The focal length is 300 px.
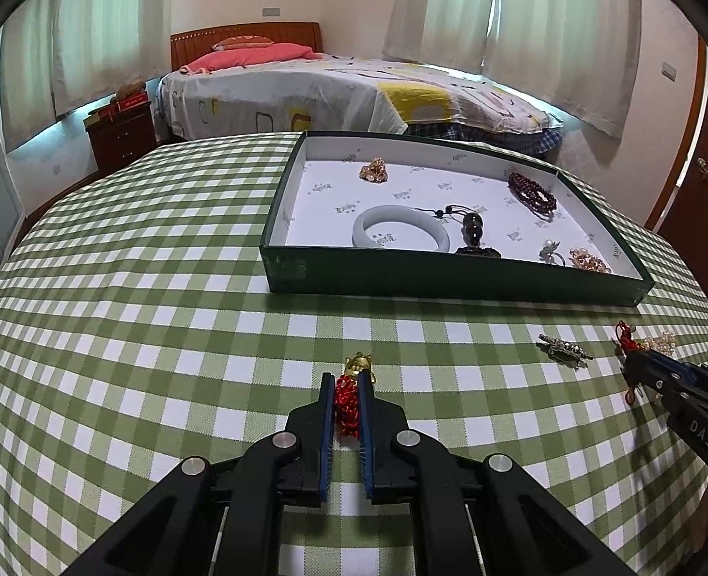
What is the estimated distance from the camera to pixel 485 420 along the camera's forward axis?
122 mm

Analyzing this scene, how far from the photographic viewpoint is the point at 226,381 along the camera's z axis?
128 mm

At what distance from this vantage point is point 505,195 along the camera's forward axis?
29.2 centimetres

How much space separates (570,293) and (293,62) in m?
1.87

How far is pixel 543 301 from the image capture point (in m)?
0.18

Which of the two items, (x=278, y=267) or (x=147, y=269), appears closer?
(x=278, y=267)

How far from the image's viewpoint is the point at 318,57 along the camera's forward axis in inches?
67.36

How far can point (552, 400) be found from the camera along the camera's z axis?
0.13m

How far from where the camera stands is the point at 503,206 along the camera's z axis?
27.1cm

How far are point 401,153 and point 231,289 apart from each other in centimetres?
24.0

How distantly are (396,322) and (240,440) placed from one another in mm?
100

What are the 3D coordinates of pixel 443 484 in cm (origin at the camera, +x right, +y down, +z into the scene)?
(2.1, 4.4, 5.4)

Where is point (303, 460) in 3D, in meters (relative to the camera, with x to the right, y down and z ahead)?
(-0.013, 0.044, 0.066)

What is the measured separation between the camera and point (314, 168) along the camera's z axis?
0.29m

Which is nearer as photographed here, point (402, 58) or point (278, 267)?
point (278, 267)

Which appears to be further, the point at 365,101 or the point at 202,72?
the point at 202,72

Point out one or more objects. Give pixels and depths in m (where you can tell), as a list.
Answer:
- green tray (440,284): 0.165 m
- dark bead bracelet (534,194)
- white bangle (401,228)
- gold charm (346,406): 0.107 m

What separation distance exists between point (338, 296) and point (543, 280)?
13.1 cm
